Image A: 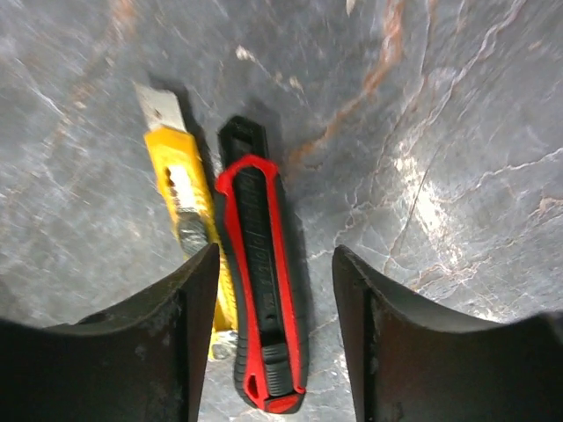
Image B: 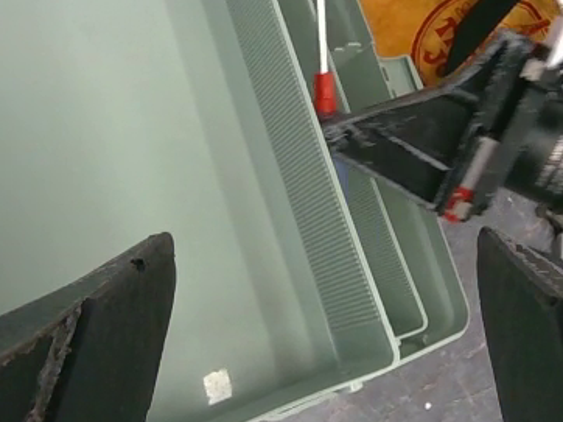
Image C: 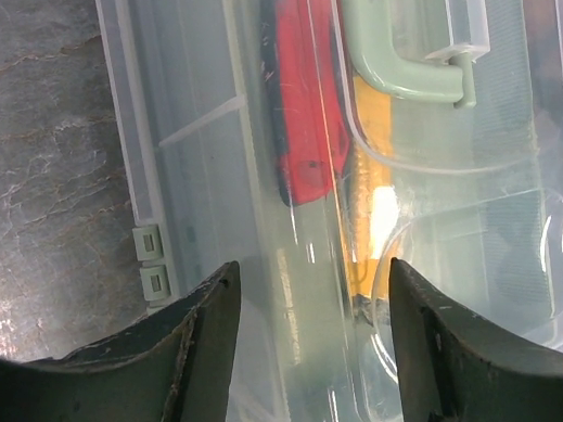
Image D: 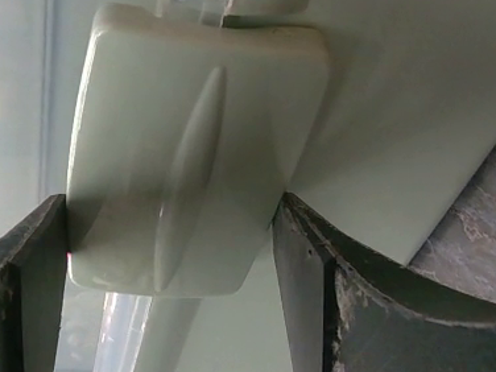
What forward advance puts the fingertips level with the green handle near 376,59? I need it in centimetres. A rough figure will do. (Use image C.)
5 centimetres
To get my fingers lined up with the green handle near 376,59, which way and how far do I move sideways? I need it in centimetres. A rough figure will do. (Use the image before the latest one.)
right 2 centimetres
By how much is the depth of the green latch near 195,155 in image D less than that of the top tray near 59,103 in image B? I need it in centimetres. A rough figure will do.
13 centimetres
